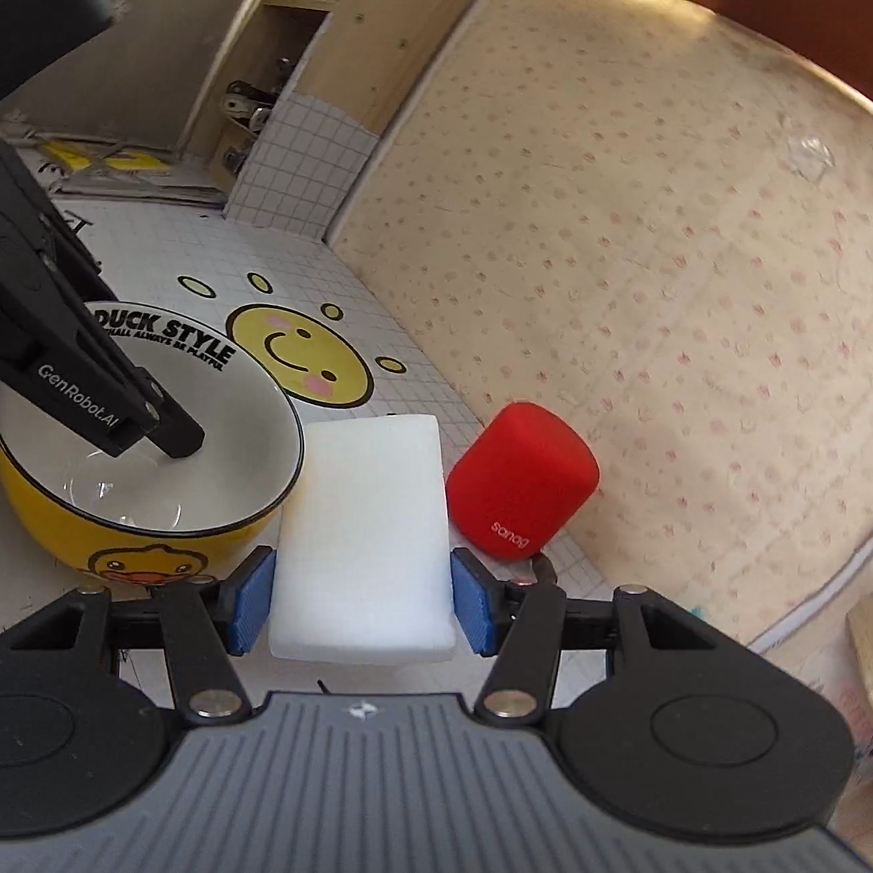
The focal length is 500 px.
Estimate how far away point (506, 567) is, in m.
0.306
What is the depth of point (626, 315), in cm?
33.7
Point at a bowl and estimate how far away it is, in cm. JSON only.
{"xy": [194, 498], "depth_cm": 19.5}
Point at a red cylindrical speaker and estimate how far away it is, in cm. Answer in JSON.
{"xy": [522, 480], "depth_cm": 27.3}
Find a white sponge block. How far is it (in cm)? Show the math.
Pixel: (362, 568)
Opposite edges: (278, 546), (448, 536)
Span in pixels = sqrt((448 - 278)^2 + (546 - 536)^2) = 170 px
Physical span: about 4.9 cm
Depth = focal length * physical span / span in pixels = 500 * 4.9 / 170 = 14.4 cm
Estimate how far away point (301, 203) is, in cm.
52.6
